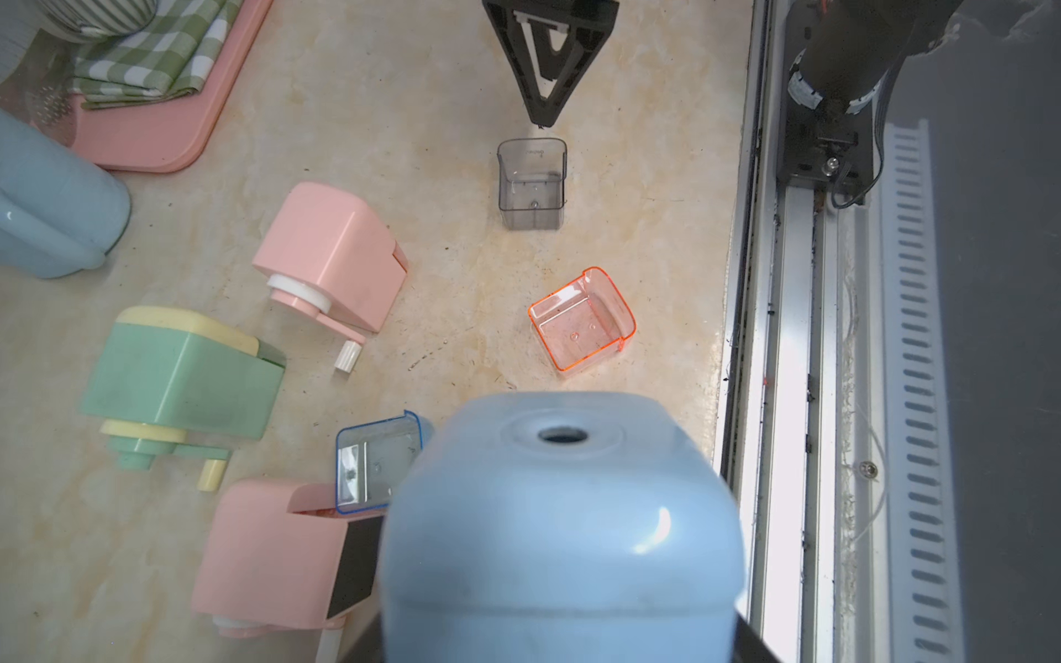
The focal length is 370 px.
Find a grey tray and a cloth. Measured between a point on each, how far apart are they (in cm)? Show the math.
Grey tray: at (531, 189), depth: about 31.1 cm
Cloth: at (143, 63), depth: about 34.7 cm
Offset in the image plane: about 38.3 cm
Depth offset = 34.7 - 31.1 = 3.6 cm
Distance = sqrt(offset in the image plane^2 + depth offset^2) = sqrt(38.3^2 + 3.6^2) = 38.5 cm
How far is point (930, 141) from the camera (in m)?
0.309
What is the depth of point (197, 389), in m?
0.208
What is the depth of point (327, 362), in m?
0.274
